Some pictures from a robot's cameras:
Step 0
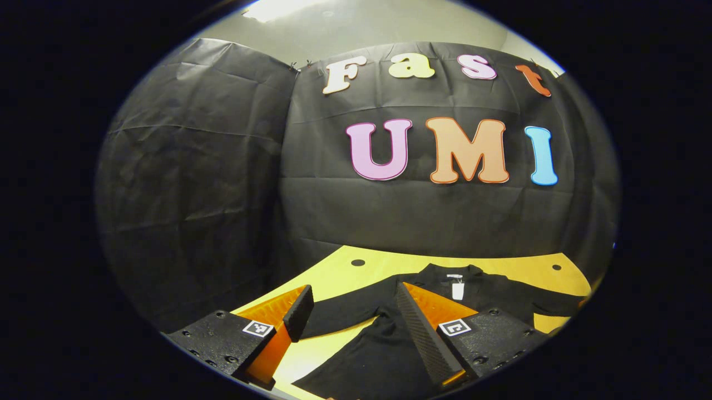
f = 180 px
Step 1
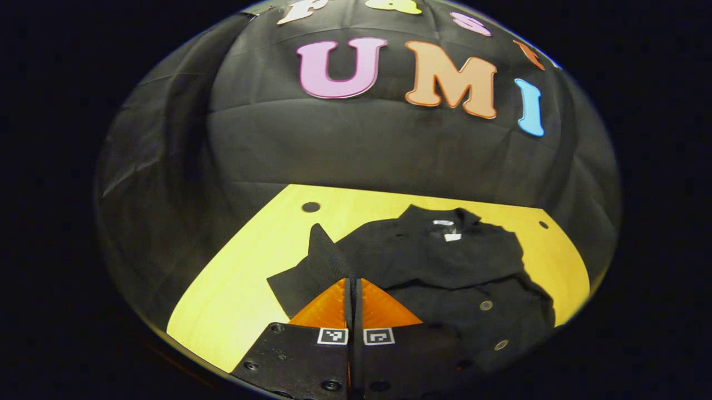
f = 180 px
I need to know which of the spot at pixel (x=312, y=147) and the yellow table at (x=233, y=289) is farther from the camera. spot at pixel (x=312, y=147)
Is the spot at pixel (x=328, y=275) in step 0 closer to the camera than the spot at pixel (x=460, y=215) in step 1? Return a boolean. false
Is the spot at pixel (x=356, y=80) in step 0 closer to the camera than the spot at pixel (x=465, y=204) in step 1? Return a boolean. false
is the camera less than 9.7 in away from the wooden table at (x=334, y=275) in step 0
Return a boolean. false
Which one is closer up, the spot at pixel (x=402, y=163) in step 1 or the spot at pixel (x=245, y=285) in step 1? spot at pixel (x=245, y=285) in step 1
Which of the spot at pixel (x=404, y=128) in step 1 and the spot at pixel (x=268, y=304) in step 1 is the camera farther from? spot at pixel (x=404, y=128) in step 1
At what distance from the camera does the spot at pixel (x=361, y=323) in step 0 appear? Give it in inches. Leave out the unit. 12.3
